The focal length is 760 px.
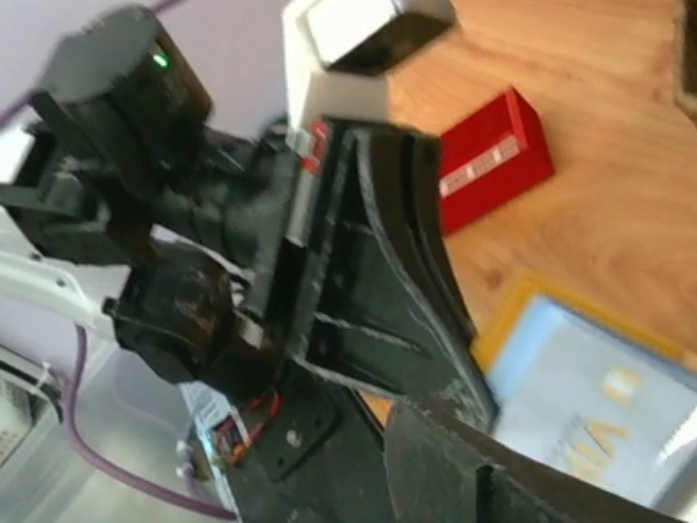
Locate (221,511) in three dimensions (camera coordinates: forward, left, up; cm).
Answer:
(54.4, 9.3, -18.4)

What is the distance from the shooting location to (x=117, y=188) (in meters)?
0.373

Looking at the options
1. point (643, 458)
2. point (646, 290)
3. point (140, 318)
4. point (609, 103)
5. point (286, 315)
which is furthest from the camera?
point (609, 103)

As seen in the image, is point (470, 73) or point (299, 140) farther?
point (470, 73)

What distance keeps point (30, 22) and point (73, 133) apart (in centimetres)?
43.4

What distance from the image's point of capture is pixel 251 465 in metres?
0.561

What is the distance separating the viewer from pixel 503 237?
0.524 m

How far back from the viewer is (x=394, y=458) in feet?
0.463

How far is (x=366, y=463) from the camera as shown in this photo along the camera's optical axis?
49.1 cm

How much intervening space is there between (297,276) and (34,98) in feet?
0.463

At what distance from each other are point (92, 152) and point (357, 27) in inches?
5.38

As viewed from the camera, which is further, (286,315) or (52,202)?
(52,202)

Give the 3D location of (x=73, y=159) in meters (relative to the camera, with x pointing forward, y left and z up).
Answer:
(0.352, 0.132, 0.050)

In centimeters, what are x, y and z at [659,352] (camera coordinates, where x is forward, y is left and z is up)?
(27.2, -9.9, -3.0)

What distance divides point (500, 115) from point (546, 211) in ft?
0.263

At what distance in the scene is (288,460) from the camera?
1.742 feet

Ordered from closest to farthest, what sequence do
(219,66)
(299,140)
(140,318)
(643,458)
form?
1. (643,458)
2. (299,140)
3. (140,318)
4. (219,66)

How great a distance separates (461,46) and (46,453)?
1.979ft

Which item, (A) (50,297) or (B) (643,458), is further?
(A) (50,297)

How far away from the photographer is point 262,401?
22.95 inches

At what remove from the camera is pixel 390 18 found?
28.2cm

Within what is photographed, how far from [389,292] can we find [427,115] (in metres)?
0.373

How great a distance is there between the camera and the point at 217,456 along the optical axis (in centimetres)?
59.3
